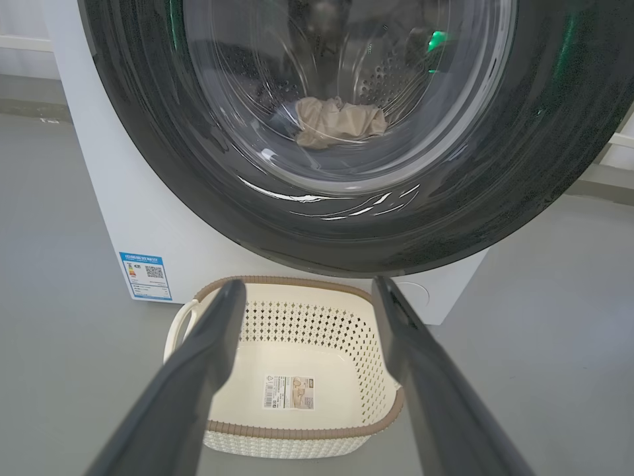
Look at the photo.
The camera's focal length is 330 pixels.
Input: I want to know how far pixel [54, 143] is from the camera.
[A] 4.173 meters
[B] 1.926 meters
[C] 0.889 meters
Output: C
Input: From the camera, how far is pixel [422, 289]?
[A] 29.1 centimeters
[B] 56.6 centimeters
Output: B
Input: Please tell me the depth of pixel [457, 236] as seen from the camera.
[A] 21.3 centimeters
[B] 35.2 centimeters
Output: B
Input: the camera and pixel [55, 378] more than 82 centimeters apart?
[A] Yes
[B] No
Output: B
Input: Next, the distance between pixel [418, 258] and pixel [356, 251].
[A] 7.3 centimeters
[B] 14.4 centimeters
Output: A
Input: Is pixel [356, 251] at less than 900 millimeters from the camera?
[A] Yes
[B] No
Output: A
